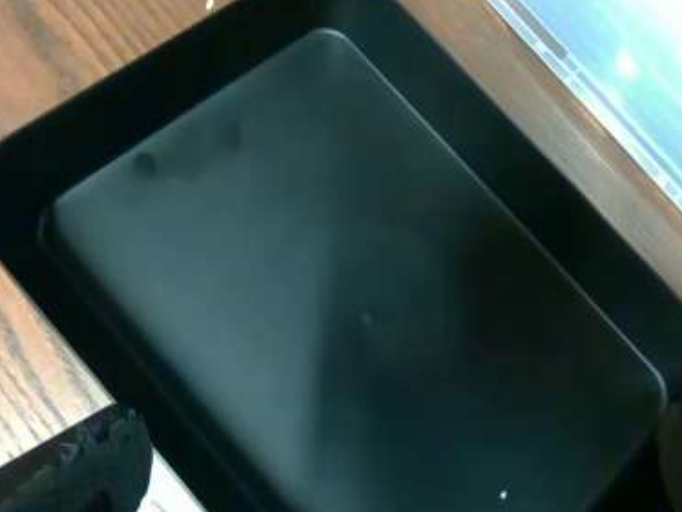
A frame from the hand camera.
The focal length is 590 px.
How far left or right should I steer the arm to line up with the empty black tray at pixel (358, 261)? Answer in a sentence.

Measured left/right from the fingertips, the empty black tray at pixel (358, 261) sits 1.8 centimeters to the left.

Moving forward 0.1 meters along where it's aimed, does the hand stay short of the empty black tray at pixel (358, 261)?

Yes.

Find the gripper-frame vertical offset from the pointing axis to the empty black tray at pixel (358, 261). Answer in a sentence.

The gripper's vertical error to the empty black tray at pixel (358, 261), expressed in its own frame, is 5.7 centimeters down.

